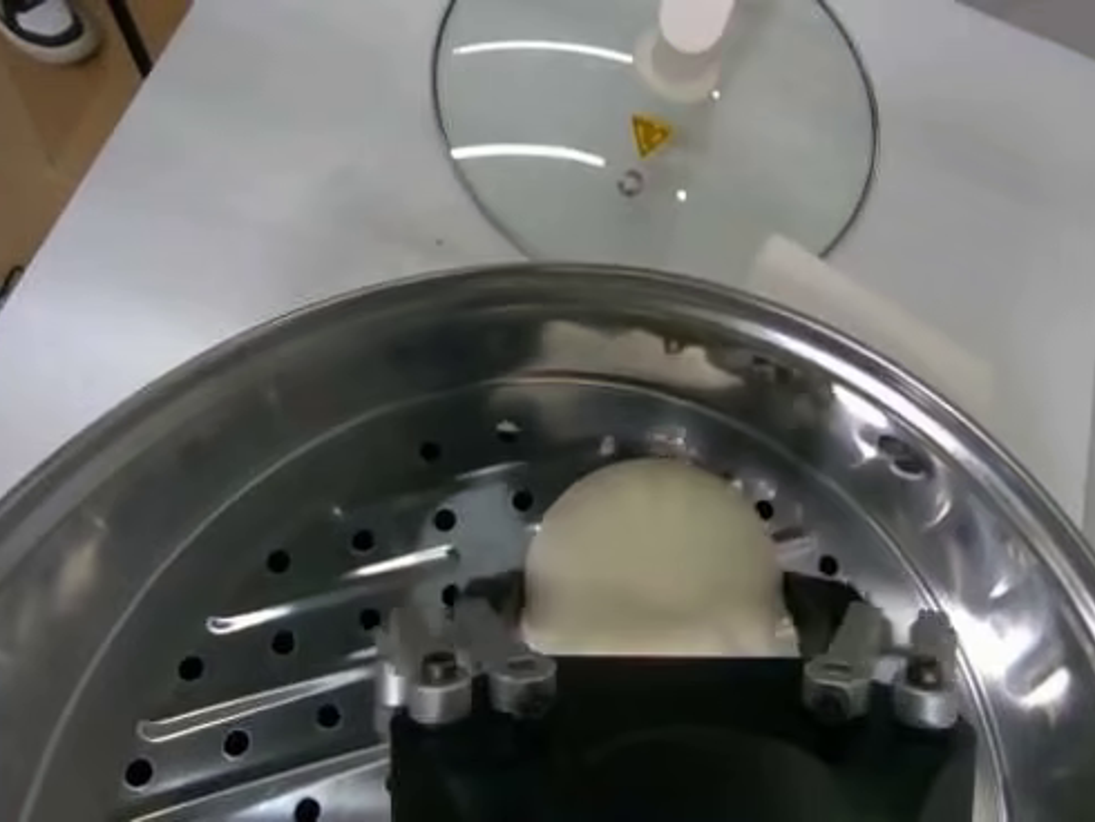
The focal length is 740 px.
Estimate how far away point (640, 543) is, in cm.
22.7
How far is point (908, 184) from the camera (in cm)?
47.8
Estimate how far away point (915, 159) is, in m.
0.485
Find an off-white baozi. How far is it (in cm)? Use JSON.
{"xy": [646, 559], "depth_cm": 22.4}
